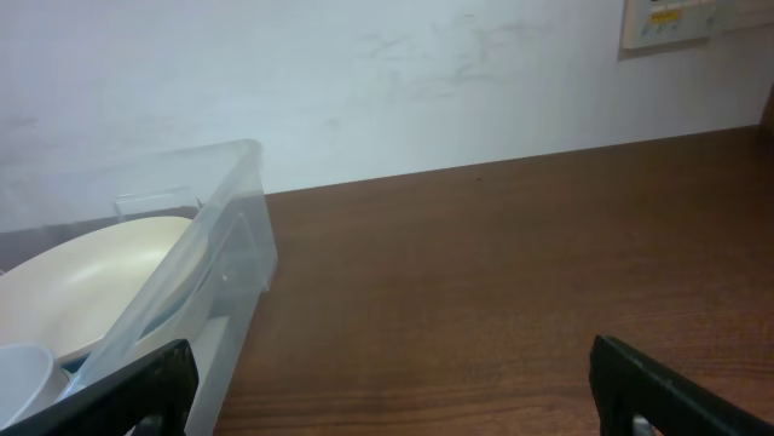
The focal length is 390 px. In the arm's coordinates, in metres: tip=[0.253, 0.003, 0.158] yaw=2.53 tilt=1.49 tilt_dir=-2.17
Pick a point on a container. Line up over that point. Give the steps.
Container: pixel (197, 183)
Going straight down, the gripper lands: below the picture
Gap right in the picture ≈ -0.217 m
Gap up in the picture ≈ 0.327 m
Picture right, in the arm's axes = (cos(yaw), sin(yaw)) = (cos(2.53), sin(2.53)) = (-0.819, 0.574)
Picture up, in the arm's axes = (-sin(yaw), cos(yaw)) = (-0.574, -0.819)
Move = gap right · picture right + gap up · picture up = -0.217 · (-0.819, 0.574) + 0.327 · (-0.574, -0.819) = (-0.010, -0.392) m
Target = tip + move = (0.253, 0.003) + (-0.010, -0.392) = (0.243, -0.389) m
Length of the move = √((-0.010)² + (-0.392)²) = 0.392 m
Lined up before the move (within 0.02 m)? 0.392 ≥ 0.02, so no
